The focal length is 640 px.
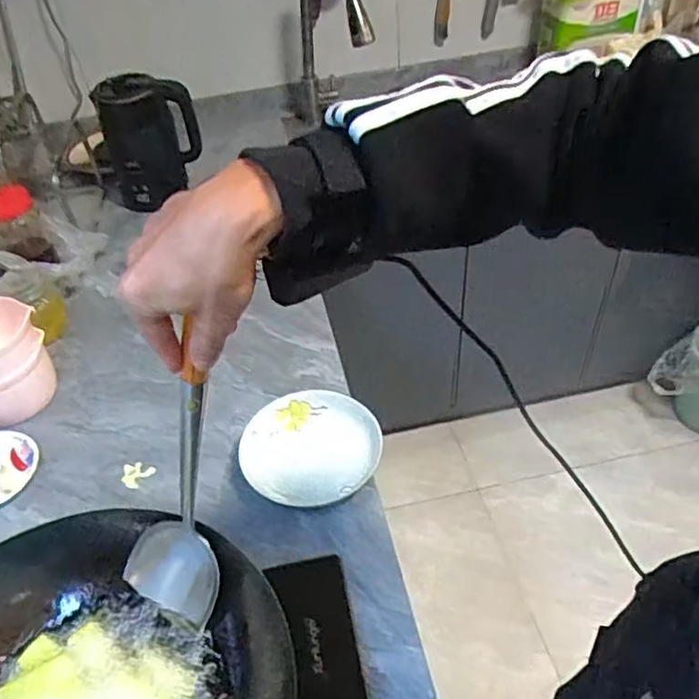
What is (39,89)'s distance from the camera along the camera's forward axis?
127.5cm

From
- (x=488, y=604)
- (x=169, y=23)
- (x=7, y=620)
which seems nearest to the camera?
(x=7, y=620)

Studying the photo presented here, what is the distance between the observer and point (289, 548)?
741 mm

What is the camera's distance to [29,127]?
116.3 centimetres

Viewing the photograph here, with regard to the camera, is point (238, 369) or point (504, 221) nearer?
point (504, 221)

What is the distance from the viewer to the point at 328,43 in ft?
4.21

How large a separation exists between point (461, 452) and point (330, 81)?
36.85 inches

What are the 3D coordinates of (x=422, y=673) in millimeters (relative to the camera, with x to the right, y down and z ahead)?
(75, 335, 649)

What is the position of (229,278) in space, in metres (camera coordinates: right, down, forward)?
(-0.068, -0.040, 0.363)

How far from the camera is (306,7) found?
125.7 cm

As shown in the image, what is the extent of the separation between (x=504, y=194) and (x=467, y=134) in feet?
0.14

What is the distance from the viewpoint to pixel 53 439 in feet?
2.88

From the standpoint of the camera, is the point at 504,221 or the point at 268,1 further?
the point at 268,1

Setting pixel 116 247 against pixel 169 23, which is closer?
pixel 116 247

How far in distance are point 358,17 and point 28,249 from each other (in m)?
0.69

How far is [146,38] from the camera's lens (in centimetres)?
159.7

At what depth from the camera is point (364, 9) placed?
1164mm

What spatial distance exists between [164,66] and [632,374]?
1500 millimetres

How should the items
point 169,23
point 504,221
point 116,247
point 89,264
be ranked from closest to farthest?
point 504,221
point 89,264
point 116,247
point 169,23

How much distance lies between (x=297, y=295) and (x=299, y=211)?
0.07 meters

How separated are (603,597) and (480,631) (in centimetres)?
28.8

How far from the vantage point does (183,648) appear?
591mm

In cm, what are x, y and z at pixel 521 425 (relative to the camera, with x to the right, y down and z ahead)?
(45.2, 20.0, 168.1)
